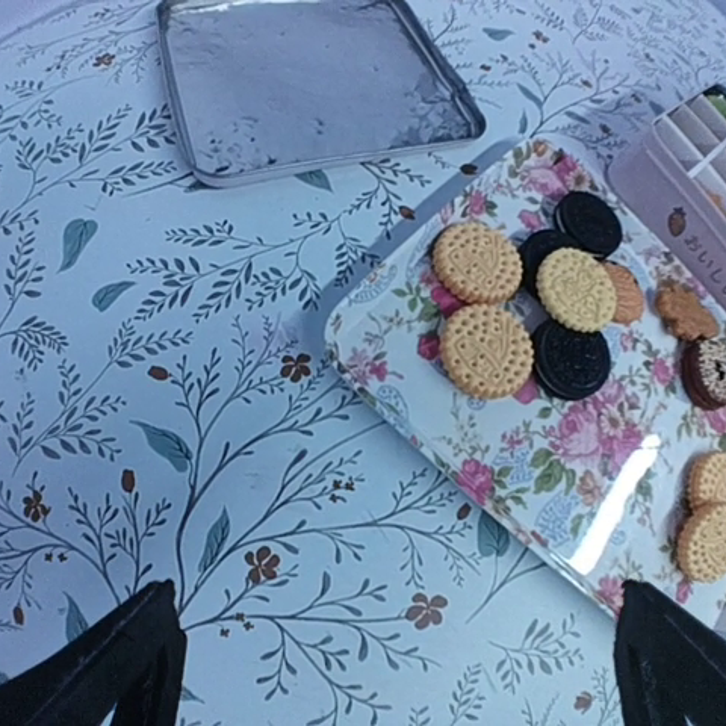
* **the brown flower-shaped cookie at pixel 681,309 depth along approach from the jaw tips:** 8.5 in
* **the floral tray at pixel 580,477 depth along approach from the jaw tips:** 5.4 in
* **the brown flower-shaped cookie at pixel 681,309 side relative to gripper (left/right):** Right
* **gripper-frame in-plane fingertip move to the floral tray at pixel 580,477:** 3.7 in right, then 3.0 in down
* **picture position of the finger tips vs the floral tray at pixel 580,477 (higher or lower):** Lower
